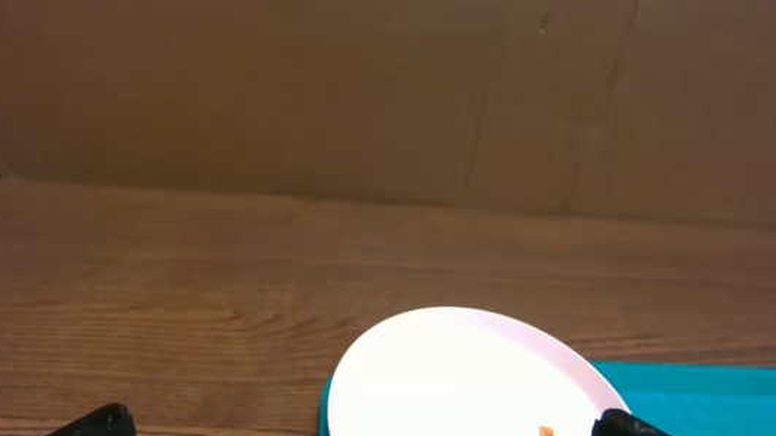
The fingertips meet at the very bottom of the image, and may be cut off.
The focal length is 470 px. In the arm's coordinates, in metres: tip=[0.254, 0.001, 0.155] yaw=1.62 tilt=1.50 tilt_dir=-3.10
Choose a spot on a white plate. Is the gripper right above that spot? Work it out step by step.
White plate: pixel (457, 378)
Going straight down, the gripper lands: below the picture
Gap right in the picture ≈ 0.079 m
Gap up in the picture ≈ 0.176 m
Picture right, in the arm's axes = (cos(yaw), sin(yaw)) = (cos(1.62), sin(1.62)) = (-0.049, 0.999)
Picture up, in the arm's axes = (-sin(yaw), cos(yaw)) = (-0.999, -0.049)
Move = gap right * picture right + gap up * picture up = 0.079 * (-0.049, 0.999) + 0.176 * (-0.999, -0.049) = (-0.180, 0.070) m
Target = tip + move = (0.254, 0.001) + (-0.180, 0.070) = (0.074, 0.071) m
Distance to move = sqrt((-0.180)^2 + 0.070^2) = 0.193 m
Lined up (within 0.02 m)? 0.193 >= 0.02, so no
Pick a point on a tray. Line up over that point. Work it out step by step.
Tray: pixel (737, 412)
Going straight down, the gripper lands: below the picture
Gap right in the picture ≈ 0.287 m
Gap up in the picture ≈ 0.173 m
Picture right, in the arm's axes = (cos(yaw), sin(yaw)) = (cos(1.62), sin(1.62)) = (-0.049, 0.999)
Picture up, in the arm's axes = (-sin(yaw), cos(yaw)) = (-0.999, -0.049)
Move = gap right * picture right + gap up * picture up = 0.287 * (-0.049, 0.999) + 0.173 * (-0.999, -0.049) = (-0.187, 0.278) m
Target = tip + move = (0.254, 0.001) + (-0.187, 0.278) = (0.067, 0.279) m
Distance to move = sqrt((-0.187)^2 + 0.278^2) = 0.335 m
Lined up before moving (within 0.02 m)? 0.335 >= 0.02, so no
